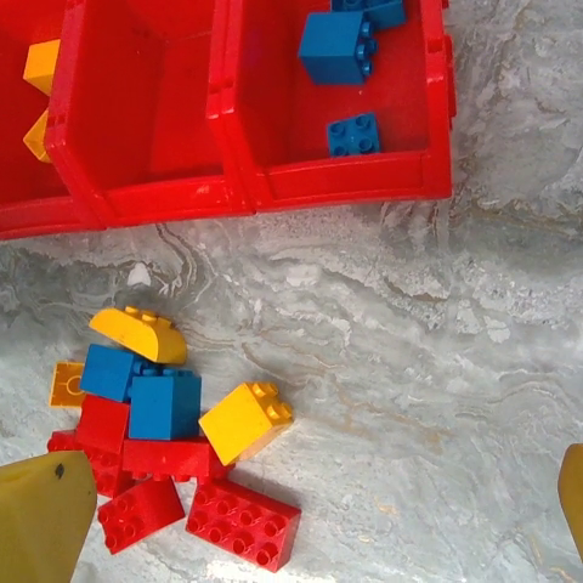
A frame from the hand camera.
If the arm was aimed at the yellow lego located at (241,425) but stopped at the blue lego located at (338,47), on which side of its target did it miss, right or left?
right

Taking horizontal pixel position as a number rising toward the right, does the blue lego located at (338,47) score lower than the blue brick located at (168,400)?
no

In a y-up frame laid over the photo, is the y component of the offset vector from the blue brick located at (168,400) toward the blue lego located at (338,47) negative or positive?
positive

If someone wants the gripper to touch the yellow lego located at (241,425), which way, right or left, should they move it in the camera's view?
left

